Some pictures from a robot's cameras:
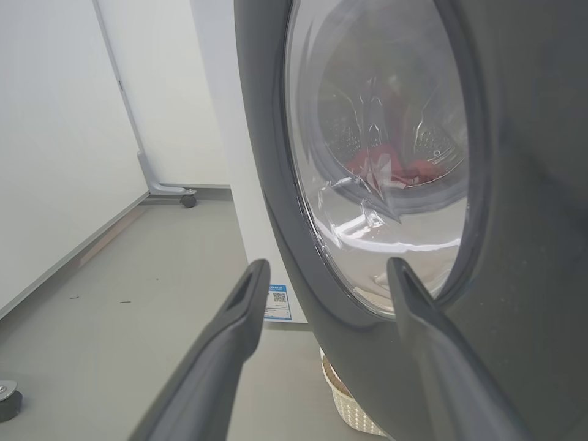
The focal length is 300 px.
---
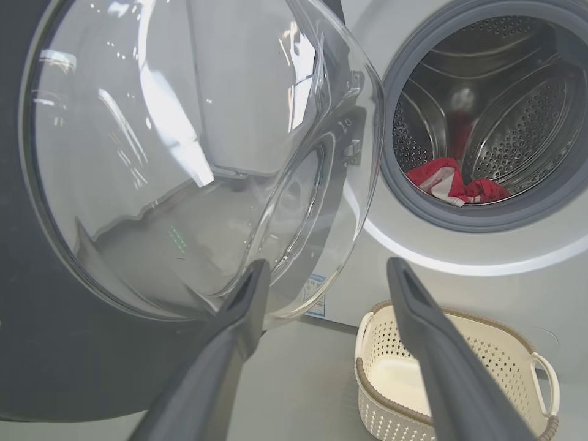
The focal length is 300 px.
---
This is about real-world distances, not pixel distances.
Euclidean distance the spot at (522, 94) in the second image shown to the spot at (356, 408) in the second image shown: 0.66 m
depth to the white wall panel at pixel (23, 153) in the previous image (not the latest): 0.72 m
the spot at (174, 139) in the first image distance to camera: 1.07 m
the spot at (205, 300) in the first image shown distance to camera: 0.75 m
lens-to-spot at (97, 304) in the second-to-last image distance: 0.77 m
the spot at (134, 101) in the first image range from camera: 1.02 m
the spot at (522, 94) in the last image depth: 0.54 m
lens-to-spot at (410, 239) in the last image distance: 0.48 m
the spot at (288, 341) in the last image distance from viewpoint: 0.60 m
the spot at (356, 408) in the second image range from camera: 0.48 m
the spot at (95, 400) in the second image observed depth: 0.18 m
